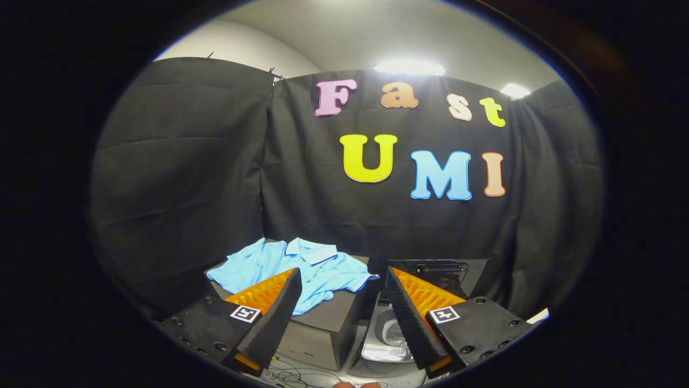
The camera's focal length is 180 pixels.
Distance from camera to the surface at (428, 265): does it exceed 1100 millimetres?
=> Nope
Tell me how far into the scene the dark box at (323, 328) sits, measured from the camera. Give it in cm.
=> ~22.7 centimetres
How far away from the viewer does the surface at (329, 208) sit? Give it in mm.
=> ~1024 millimetres
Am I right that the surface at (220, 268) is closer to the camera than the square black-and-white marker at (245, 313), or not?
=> Nope
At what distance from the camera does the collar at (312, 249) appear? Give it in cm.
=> ~49.9 centimetres
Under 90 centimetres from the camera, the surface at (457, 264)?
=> Yep
